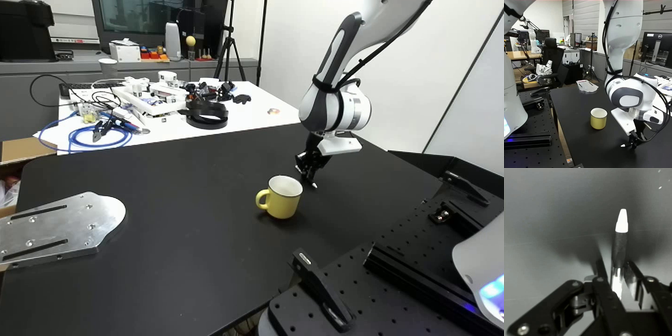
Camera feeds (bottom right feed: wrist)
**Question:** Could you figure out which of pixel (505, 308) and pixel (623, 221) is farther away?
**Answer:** Pixel (505, 308).

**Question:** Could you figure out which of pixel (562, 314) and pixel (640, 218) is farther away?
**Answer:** Pixel (640, 218).

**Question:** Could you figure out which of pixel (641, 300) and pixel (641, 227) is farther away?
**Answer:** Pixel (641, 227).

